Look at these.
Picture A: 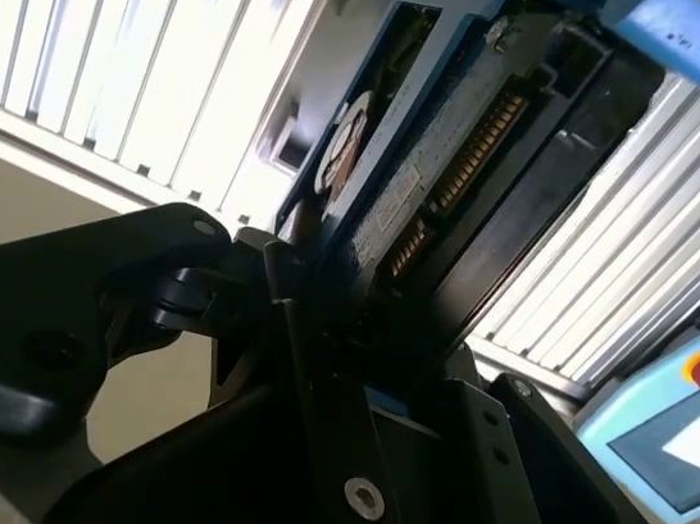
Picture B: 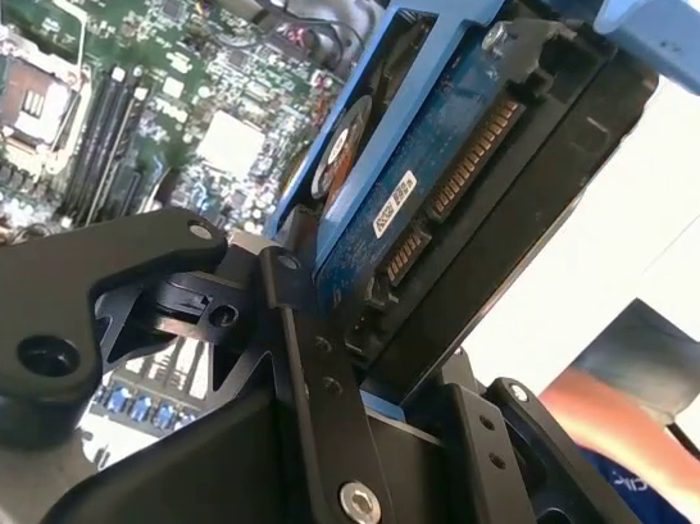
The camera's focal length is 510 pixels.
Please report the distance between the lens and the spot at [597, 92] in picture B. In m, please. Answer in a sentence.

The spot at [597, 92] in picture B sits about 0.086m away.

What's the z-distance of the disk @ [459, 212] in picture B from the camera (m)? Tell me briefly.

Somewhere near 0.098m.

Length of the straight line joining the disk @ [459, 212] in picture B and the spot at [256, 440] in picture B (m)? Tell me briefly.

About 0.056m.

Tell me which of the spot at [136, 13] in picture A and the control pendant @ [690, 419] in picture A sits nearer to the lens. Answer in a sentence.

It looks like the spot at [136, 13] in picture A is nearer.

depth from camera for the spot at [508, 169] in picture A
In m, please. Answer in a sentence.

It's 0.097m away.

